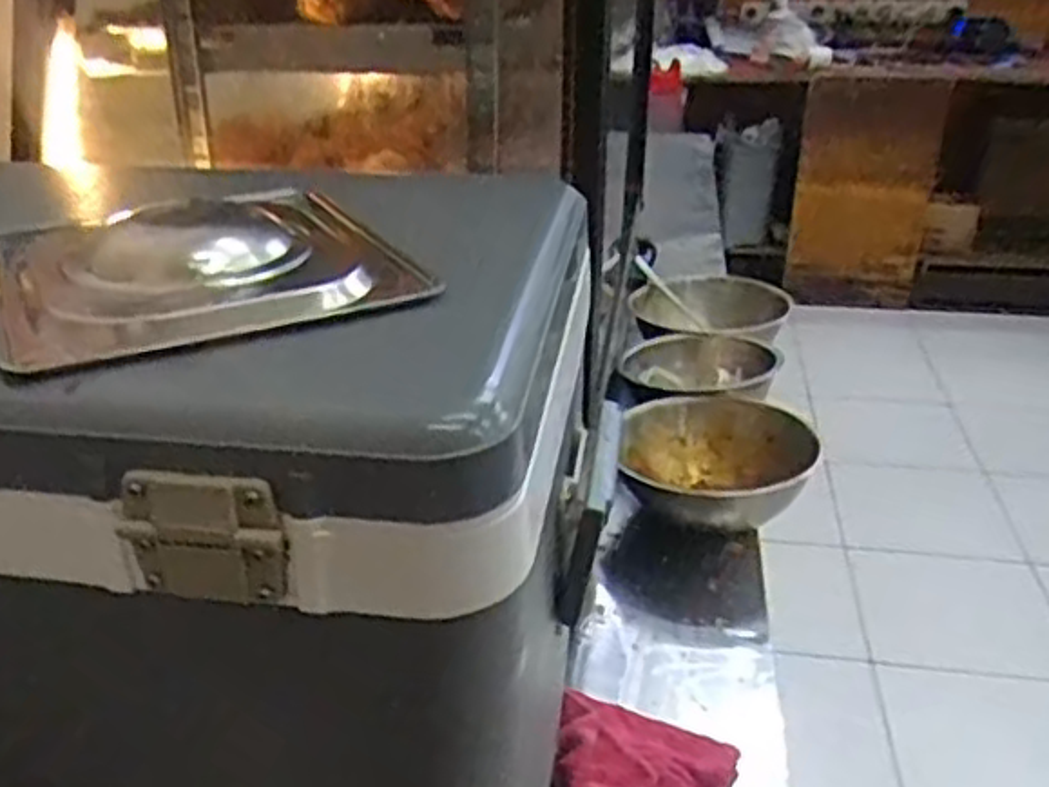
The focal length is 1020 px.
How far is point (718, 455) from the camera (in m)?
0.943
